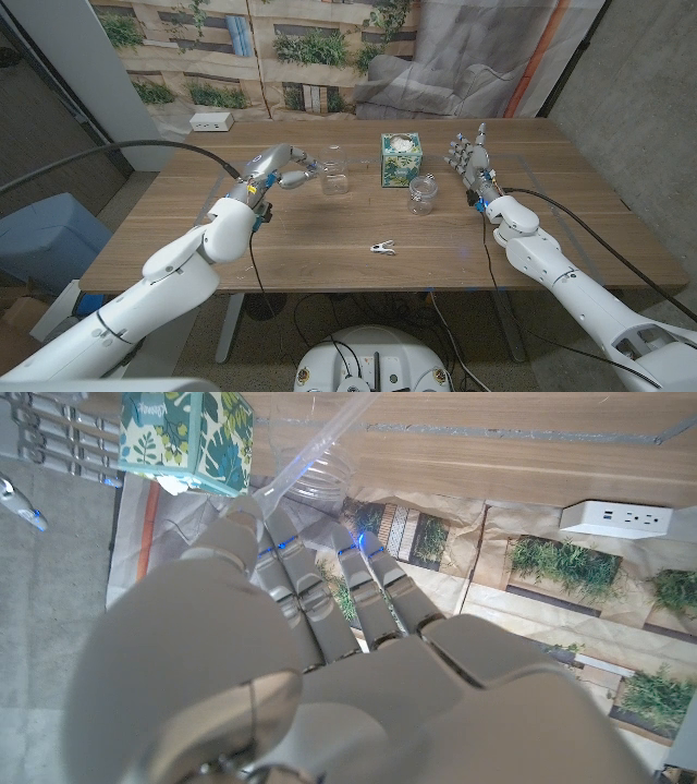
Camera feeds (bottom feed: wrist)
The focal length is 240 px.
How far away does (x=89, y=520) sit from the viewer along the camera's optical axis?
0.780 m

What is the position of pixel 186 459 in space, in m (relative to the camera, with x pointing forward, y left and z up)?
(0.286, 0.183, 0.145)

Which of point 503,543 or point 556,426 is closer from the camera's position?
point 556,426

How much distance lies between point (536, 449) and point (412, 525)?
0.277 m

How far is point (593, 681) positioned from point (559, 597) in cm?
18.7

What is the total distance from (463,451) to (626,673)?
57.5 cm

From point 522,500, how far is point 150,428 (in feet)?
2.215

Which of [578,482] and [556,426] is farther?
[578,482]

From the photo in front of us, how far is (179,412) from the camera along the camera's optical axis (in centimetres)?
28.0

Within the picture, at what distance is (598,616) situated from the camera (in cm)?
53.6

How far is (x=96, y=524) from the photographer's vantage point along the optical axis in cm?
79.6

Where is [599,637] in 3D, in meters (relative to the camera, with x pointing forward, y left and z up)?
(0.536, -0.565, -0.089)

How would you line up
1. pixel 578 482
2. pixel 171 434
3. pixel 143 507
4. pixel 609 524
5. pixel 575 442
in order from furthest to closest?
1. pixel 143 507
2. pixel 609 524
3. pixel 578 482
4. pixel 575 442
5. pixel 171 434

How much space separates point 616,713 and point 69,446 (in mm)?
1097

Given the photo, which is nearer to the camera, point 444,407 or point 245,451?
point 444,407

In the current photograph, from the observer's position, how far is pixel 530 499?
0.527 meters

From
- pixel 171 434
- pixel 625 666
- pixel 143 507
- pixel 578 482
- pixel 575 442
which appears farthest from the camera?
pixel 143 507

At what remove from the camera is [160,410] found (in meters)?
0.282

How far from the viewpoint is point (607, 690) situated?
0.534 m

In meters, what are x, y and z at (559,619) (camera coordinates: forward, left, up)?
(0.549, -0.488, -0.055)

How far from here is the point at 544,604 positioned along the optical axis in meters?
0.550

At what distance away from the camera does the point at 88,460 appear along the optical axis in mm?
377

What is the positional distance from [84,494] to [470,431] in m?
1.070
